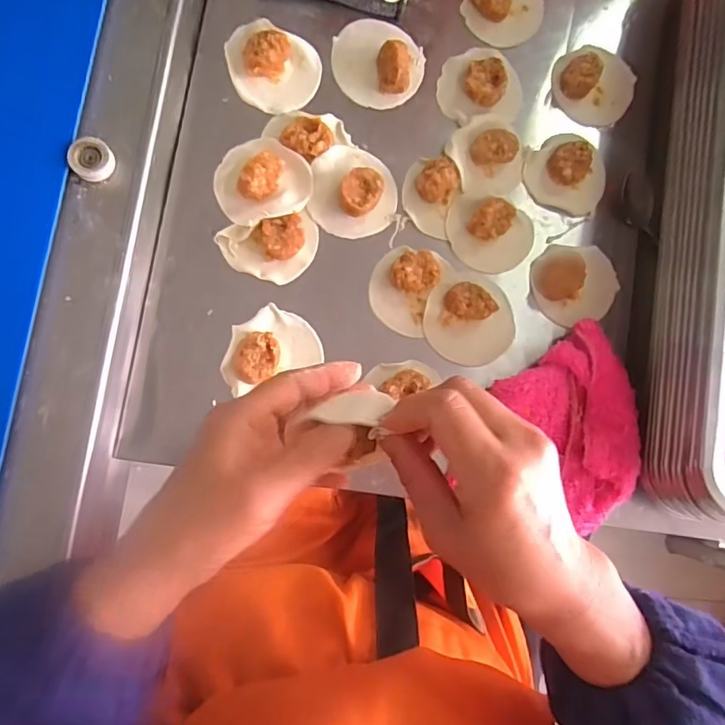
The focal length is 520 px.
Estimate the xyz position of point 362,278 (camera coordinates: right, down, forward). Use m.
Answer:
(0.000, -0.076, 0.464)

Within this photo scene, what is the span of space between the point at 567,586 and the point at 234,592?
0.266 metres

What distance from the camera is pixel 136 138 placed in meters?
0.403

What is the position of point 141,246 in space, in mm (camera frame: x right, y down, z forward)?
(-174, -92, 408)

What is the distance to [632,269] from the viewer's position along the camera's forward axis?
0.526 metres

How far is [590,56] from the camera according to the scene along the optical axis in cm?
49.0

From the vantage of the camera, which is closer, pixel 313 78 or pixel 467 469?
pixel 467 469

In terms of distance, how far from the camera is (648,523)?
4.145 ft

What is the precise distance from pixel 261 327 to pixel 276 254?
0.206ft

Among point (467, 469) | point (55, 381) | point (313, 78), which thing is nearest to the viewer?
point (467, 469)

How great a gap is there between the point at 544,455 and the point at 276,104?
394 millimetres

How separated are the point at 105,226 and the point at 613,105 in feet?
1.582

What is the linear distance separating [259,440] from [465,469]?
0.102 meters

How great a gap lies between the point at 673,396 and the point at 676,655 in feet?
0.806

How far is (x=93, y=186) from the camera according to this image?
391mm

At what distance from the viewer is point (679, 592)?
4.061 ft

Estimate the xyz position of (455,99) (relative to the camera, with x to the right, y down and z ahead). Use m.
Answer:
(0.089, -0.249, 0.491)

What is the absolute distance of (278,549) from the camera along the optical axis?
0.475 meters

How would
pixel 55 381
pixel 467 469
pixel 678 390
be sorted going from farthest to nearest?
pixel 678 390, pixel 55 381, pixel 467 469

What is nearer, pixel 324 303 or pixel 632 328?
pixel 324 303

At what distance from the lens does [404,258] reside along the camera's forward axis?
45.5 centimetres

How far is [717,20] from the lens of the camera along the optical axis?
1.494 feet

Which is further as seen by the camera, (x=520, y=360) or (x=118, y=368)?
(x=520, y=360)
